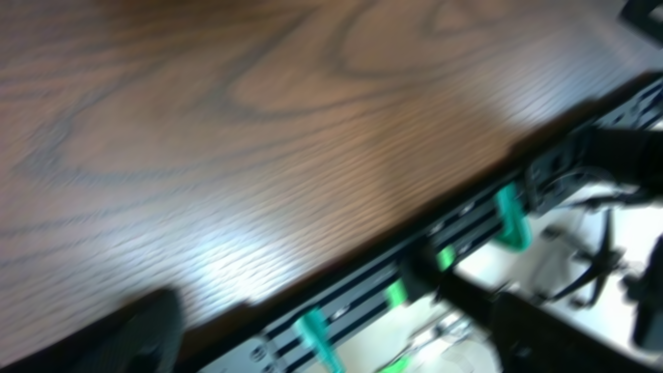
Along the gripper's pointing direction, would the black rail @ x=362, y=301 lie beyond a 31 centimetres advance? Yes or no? No
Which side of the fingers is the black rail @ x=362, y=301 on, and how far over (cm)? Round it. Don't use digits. Right: three centimetres
